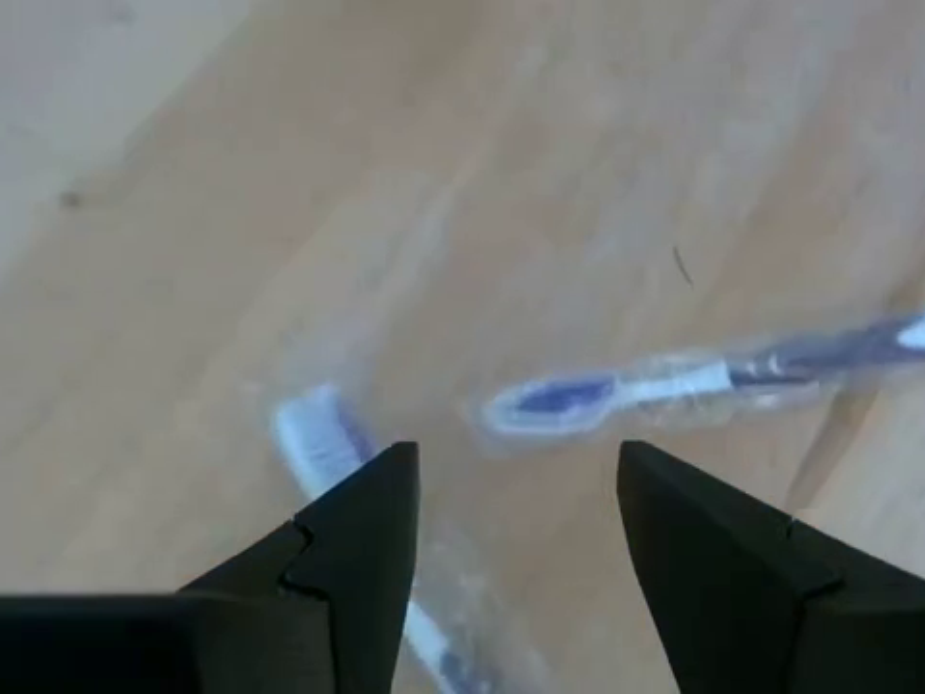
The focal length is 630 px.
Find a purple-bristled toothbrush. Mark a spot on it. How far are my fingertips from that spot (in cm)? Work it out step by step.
Where the fingertips would meet: at (515, 462), depth ≈ 11.0 cm
Purple-bristled toothbrush: at (550, 407), depth ≈ 15.0 cm
Ahead = object depth - fingertip depth = 15.0 - 11.0 = 4.0 cm
Right of the fingertips ≈ 1.2 cm
Down from the fingertips ≈ -0.6 cm
Total distance = sqrt(ahead^2 + right^2 + down^2) = sqrt(4.0^2 + 1.2^2 + (-0.6)^2) = 4.2 cm
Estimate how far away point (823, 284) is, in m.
0.17
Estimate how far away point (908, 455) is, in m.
0.17
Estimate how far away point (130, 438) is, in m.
0.14
